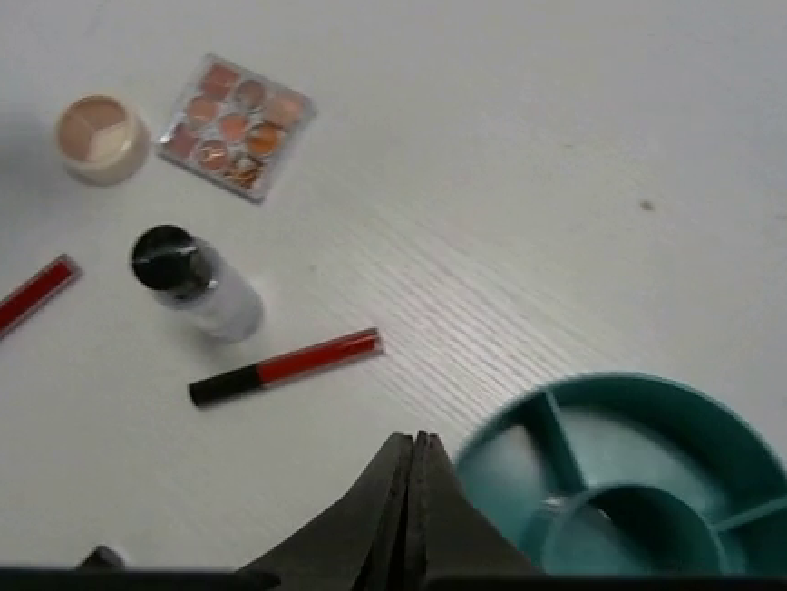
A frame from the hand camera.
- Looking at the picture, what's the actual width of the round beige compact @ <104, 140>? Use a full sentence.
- To fit around the round beige compact @ <104, 140>, the fingers should spread 2 inches.
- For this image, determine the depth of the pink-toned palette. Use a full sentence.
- From where the picture was taken, the pink-toned palette is about 16 inches away.
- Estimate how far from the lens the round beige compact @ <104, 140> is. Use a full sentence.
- The image puts the round beige compact @ <104, 140> at a depth of 16 inches.
